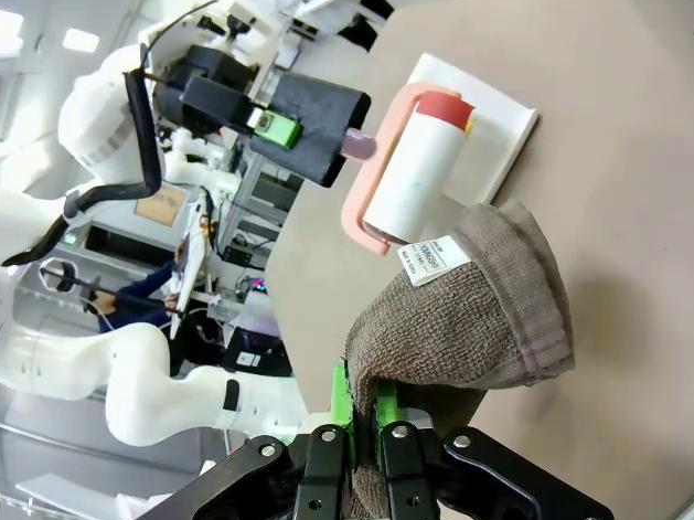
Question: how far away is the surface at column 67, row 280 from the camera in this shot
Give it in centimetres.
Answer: The surface at column 67, row 280 sits about 176.0 centimetres away.

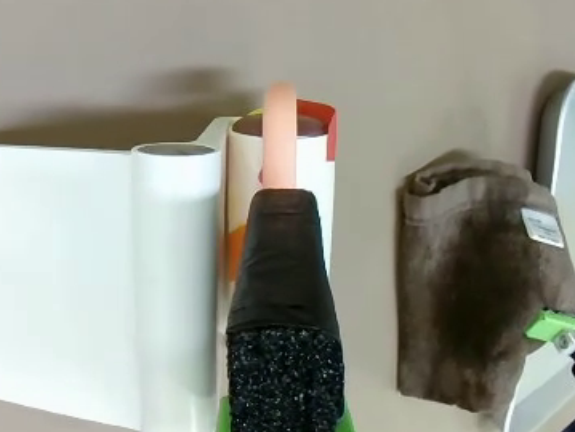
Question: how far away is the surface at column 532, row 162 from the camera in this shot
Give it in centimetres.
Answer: The surface at column 532, row 162 sits about 46.2 centimetres away.

